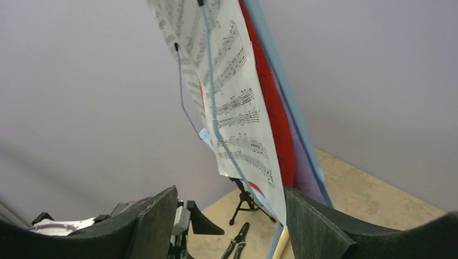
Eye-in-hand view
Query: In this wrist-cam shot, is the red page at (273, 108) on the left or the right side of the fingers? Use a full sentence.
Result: Horizontally, the red page at (273, 108) is offset from the gripper to the right.
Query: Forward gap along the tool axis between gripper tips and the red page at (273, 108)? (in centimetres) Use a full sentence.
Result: Along the gripper's pointing direction, the red page at (273, 108) lies ahead of the fingertips by 4.3 centimetres.
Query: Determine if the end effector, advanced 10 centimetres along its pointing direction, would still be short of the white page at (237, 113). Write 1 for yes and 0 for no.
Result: 0
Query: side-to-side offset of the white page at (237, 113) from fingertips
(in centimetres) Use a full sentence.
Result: The lateral offset of the white page at (237, 113) from the gripper fingertips is 0.7 centimetres to the right.
